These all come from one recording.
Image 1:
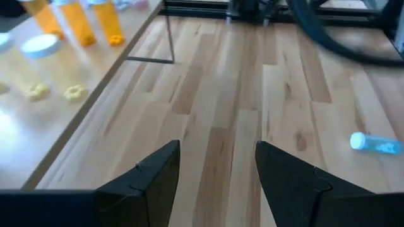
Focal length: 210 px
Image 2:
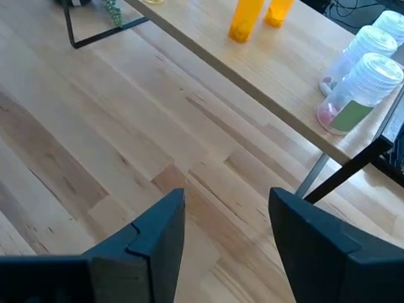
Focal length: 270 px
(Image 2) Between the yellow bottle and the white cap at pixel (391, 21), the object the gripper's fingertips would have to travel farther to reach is the white cap.
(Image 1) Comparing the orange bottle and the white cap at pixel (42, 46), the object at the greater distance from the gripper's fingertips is the orange bottle.
